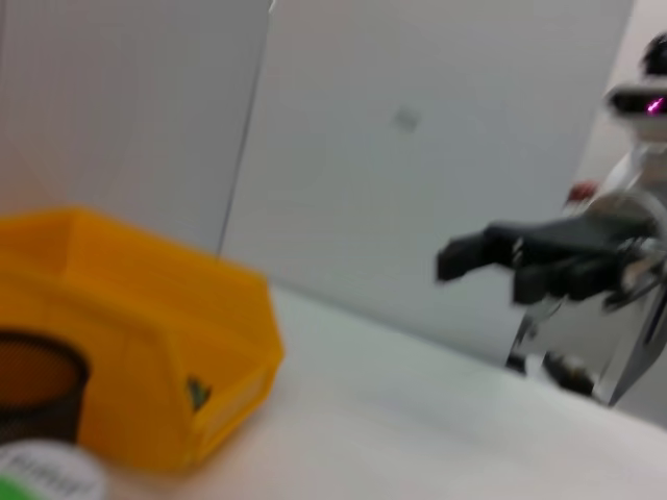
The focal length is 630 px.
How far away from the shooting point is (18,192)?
488 millimetres

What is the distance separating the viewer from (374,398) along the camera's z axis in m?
0.61

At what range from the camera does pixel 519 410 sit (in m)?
0.68

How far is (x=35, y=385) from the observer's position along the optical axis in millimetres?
362

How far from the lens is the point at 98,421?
1.368 ft

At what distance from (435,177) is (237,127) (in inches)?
9.94

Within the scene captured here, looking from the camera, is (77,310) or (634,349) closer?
(77,310)

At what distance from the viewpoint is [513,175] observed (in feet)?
2.43

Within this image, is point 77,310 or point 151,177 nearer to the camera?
point 77,310

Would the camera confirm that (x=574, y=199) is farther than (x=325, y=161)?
Yes

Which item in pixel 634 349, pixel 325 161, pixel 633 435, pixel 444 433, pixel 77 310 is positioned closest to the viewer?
pixel 77 310

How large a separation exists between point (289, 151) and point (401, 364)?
301mm

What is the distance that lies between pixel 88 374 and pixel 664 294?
1.90 meters

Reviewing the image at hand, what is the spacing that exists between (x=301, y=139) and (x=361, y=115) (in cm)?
8.1

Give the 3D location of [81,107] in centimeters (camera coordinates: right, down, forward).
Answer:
(-20.0, -11.9, 52.4)

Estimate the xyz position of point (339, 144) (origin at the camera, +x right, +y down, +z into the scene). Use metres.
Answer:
(0.016, -0.135, 0.788)

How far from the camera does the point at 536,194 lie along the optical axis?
2.426 ft

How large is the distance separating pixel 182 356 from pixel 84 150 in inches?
7.64

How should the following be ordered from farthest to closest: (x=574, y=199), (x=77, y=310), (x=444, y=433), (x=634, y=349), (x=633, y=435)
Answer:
1. (x=574, y=199)
2. (x=634, y=349)
3. (x=633, y=435)
4. (x=444, y=433)
5. (x=77, y=310)

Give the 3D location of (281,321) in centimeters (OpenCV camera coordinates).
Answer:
(-5.2, 8.0, 73.7)

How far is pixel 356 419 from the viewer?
567mm

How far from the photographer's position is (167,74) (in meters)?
0.62

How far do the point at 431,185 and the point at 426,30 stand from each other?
17.8 cm
